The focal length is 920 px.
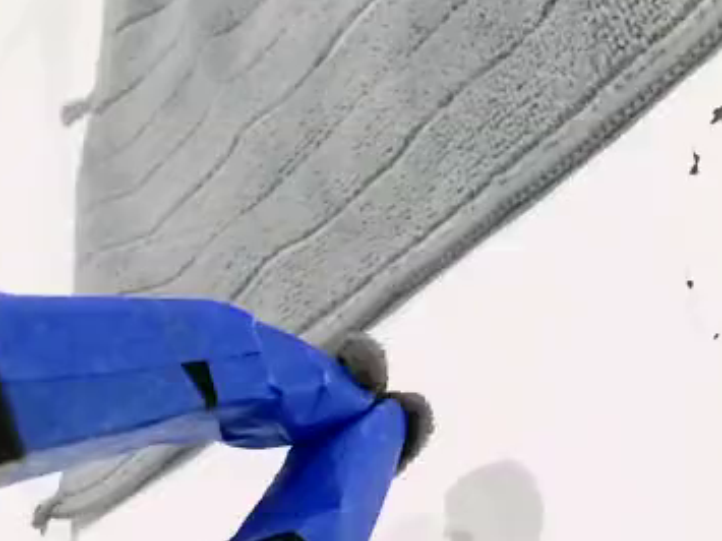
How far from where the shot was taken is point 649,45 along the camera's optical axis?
155 millimetres

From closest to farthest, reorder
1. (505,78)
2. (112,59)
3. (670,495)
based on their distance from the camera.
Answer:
1. (670,495)
2. (505,78)
3. (112,59)

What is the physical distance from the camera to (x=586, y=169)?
6.24 inches

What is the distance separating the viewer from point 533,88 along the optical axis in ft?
0.569

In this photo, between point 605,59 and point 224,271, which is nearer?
point 605,59

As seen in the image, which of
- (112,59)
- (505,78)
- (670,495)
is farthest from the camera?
(112,59)

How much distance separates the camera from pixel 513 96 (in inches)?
6.96

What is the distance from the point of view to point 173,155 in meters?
0.275

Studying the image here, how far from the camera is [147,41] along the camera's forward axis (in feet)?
1.026

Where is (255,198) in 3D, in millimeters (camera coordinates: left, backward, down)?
(26, -233, -18)

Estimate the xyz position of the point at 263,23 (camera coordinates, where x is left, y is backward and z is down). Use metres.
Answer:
(0.026, -0.255, -0.066)

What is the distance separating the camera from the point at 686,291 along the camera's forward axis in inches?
5.33

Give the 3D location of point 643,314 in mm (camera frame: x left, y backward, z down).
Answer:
(-44, -140, 7)

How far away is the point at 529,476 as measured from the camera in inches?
5.75

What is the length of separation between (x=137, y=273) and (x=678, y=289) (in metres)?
0.171

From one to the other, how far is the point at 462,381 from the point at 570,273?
0.028 m

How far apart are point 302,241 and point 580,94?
7.6 cm

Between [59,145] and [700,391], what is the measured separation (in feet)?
0.904

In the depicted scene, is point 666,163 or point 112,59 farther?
point 112,59

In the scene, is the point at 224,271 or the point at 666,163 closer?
the point at 666,163

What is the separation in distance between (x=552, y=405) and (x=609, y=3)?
0.242ft

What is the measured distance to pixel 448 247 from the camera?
177 millimetres

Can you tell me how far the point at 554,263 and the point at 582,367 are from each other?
21 mm
